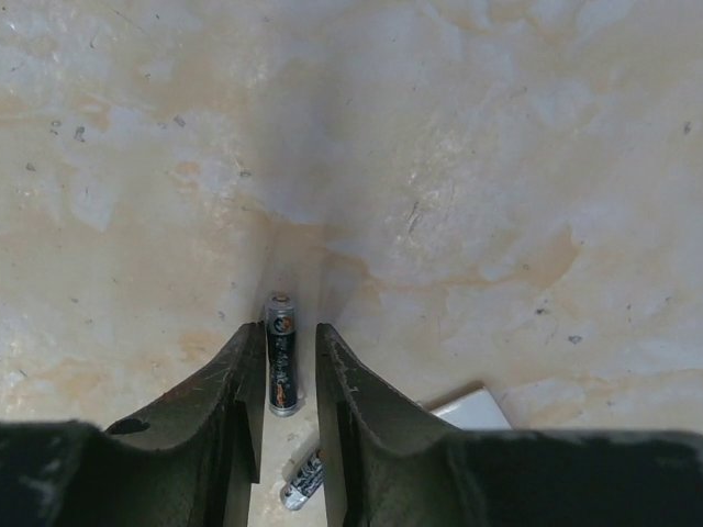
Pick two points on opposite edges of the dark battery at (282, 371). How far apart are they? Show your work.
Actual span ≈ 4.2 cm
Edge pixels: (278, 293), (285, 416)
Apparent span = √((285 − 278)² + (416 − 293)²) = 123 px
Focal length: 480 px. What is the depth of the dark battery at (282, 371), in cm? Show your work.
Distance from the camera = focal length × actual span ÷ apparent span = 480 × 4.2 ÷ 123 = 16.4 cm
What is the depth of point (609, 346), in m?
0.15
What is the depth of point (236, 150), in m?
0.13
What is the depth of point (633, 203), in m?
0.13
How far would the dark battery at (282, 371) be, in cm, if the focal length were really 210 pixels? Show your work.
Distance from the camera = focal length × actual span ÷ apparent span = 210 × 4.2 ÷ 123 = 7.2 cm
